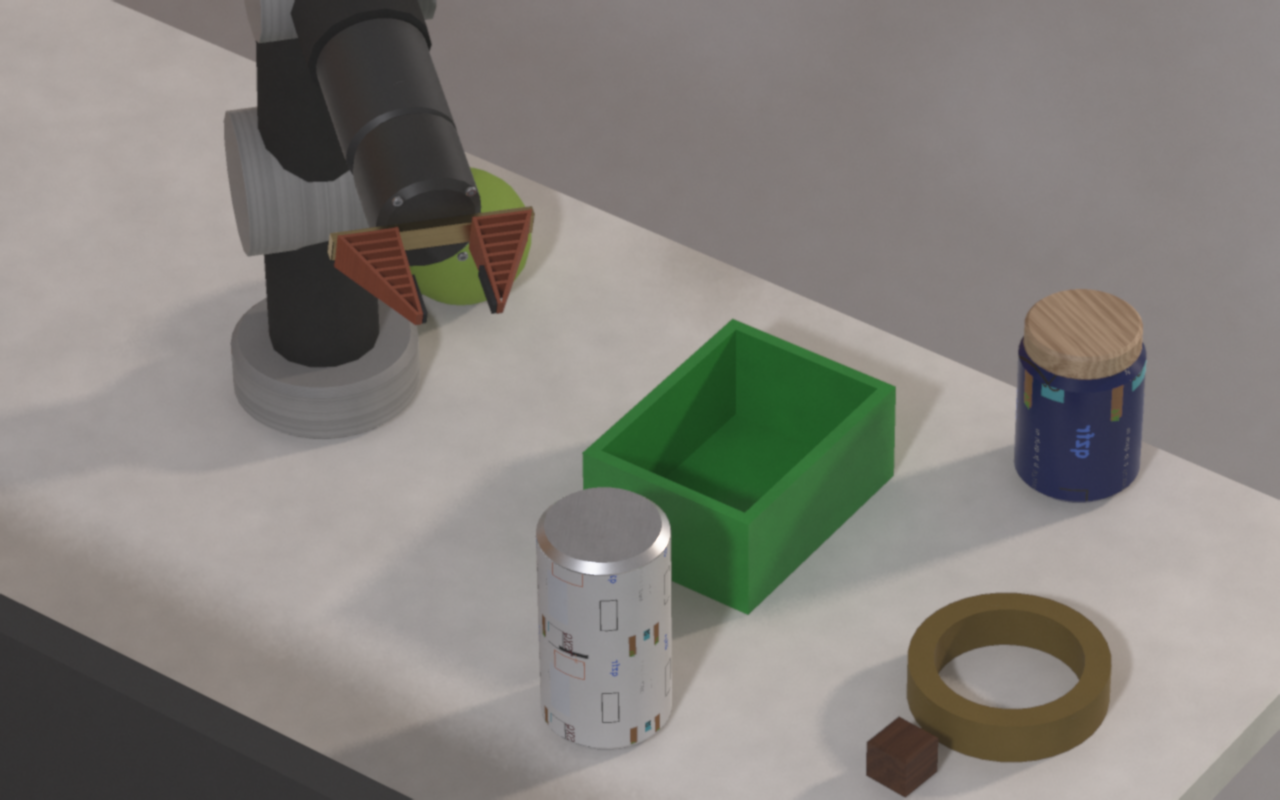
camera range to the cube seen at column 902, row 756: 8.9 ft
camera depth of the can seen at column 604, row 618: 8.9 ft
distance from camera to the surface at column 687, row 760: 9.1 ft
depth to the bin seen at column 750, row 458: 9.7 ft
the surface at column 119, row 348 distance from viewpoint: 9.9 ft
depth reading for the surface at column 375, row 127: 8.2 ft
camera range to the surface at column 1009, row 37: 15.7 ft
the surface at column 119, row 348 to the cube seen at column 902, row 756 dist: 1.8 ft
